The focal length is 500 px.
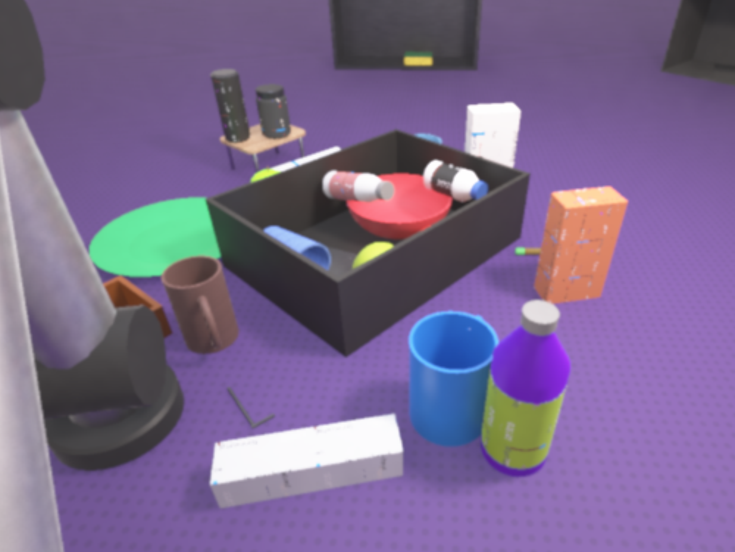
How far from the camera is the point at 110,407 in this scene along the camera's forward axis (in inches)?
19.78

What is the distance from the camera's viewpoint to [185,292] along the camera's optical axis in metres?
0.601

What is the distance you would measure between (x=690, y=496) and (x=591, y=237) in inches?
12.72

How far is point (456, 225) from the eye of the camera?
692 millimetres

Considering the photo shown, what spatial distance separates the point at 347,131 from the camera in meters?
1.308

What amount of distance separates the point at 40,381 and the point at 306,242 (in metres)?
0.359

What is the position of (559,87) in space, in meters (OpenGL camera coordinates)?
(0.618, 0.606, -1.573)

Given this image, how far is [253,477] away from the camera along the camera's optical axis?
1.521ft

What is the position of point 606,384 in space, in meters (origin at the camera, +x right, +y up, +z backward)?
(0.286, -0.130, -0.574)

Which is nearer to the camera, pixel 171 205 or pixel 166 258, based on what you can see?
pixel 166 258

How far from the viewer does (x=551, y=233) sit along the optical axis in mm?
655

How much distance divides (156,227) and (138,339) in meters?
0.469

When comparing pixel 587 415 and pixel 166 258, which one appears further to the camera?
pixel 166 258

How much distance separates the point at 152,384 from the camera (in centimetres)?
53.2

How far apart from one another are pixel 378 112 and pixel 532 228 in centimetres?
72.0

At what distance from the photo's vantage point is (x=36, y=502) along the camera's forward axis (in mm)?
330

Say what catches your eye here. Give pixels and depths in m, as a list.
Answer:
- bottle [453, 181]: 0.810 m
- jar [272, 111]: 1.036 m
- box [578, 243]: 0.643 m

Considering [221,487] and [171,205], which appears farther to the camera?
[171,205]
